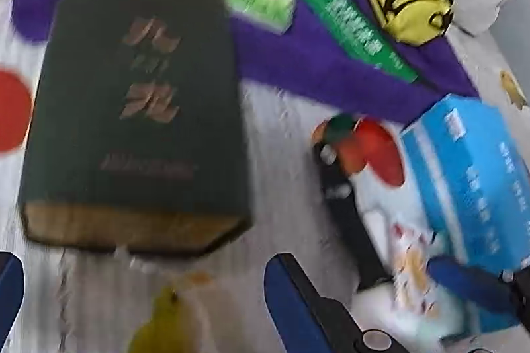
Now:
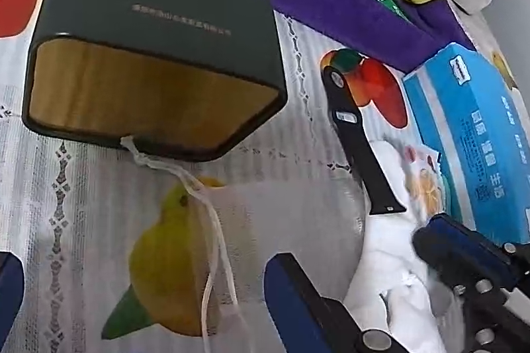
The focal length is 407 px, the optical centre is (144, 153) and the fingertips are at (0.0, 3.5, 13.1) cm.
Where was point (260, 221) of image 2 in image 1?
[247, 308]
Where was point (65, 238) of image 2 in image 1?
[69, 338]
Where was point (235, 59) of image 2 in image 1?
[202, 198]
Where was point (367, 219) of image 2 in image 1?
[354, 297]
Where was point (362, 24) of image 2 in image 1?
[354, 88]
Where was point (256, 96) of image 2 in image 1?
[230, 218]
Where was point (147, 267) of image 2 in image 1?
out of view
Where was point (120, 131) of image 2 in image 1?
[114, 243]
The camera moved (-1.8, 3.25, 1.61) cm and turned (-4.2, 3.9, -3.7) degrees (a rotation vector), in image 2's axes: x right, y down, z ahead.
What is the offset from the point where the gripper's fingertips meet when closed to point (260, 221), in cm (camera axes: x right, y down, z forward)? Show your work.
In image 1: (247, 308)
Lens distortion: too large to triangulate
Estimated depth ≈ 16.9 cm
Right of the camera ≈ 5.0 cm
Down from the camera ≈ 2.9 cm
Offset = (right, down, depth) - fingertips = (5.0, 2.9, 16.9) - (0.0, 3.5, 13.1) = (5.0, -0.6, 3.8) cm
Between the fingers? no
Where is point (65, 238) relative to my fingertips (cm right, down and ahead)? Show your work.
In image 1: (69, 338)
Lens distortion: too large to triangulate
Estimated depth ≈ 14.0 cm
Right of the camera = (x - centre x) * depth / focal length = (65 - 144) * 14.0 / 407 = -2.7 cm
Down from the camera = (y - centre y) * depth / focal length = (238 - 153) * 14.0 / 407 = 2.9 cm
Offset = (right, down, depth) - fingertips = (-2.7, 2.9, 14.0) - (0.0, 3.5, 13.1) = (-2.7, -0.6, 0.9) cm
Between the fingers? maybe
